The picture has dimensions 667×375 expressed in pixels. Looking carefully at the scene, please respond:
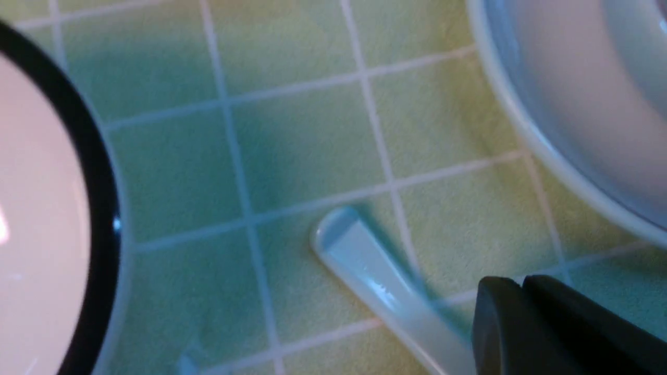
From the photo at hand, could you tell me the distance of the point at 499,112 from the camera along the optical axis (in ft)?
0.543

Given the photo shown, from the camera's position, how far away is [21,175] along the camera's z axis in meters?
0.125

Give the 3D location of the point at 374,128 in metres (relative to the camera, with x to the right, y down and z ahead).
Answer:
(0.013, -0.022, 0.159)

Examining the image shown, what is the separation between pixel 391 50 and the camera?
0.165 meters

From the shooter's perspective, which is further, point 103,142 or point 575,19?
point 575,19

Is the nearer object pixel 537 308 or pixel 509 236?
pixel 537 308

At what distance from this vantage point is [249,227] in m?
0.148

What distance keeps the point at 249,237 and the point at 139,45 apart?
73mm

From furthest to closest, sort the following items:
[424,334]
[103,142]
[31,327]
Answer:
[424,334] → [31,327] → [103,142]

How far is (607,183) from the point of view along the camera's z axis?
146mm

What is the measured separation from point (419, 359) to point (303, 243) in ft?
0.168

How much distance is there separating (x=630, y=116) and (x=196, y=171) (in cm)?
14.7

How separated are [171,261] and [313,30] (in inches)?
3.54

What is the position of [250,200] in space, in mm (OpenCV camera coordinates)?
(-27, 2, 150)

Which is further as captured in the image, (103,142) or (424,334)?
(424,334)

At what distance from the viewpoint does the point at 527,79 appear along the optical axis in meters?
0.151

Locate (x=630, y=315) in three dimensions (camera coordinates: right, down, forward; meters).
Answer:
(0.098, 0.041, 0.157)

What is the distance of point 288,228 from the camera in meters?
0.149

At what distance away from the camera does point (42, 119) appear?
98 mm

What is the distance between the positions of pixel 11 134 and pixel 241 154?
61 millimetres

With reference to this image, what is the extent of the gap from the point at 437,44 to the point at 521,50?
0.093 ft

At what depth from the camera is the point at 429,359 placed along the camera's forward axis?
147 millimetres

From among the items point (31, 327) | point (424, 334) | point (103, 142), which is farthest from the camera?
point (424, 334)
